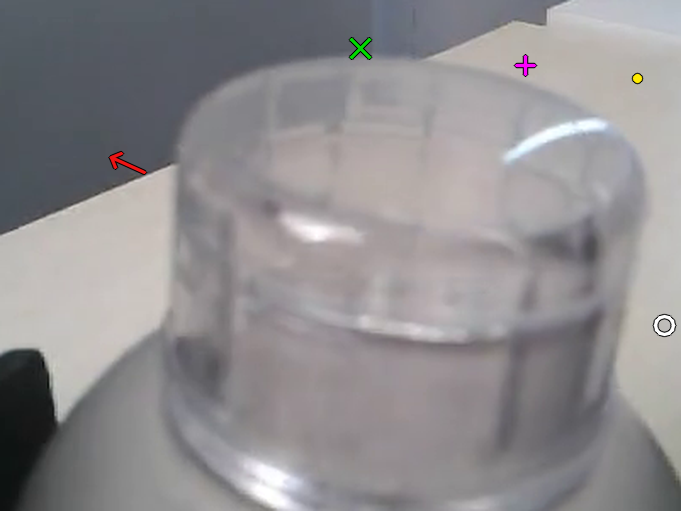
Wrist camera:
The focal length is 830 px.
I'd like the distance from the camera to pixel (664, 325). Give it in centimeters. Pixel (664, 325) sits about 40.4 cm away.
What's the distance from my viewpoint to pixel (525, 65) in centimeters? It's roughly 71.2 cm from the lens.
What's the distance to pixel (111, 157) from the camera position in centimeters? I'd say 95.0 cm.
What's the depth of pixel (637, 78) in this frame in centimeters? Its depth is about 67.0 cm.
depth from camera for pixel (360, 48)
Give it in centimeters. 119.6 cm or so.
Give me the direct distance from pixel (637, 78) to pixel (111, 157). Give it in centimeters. About 57.6 cm.
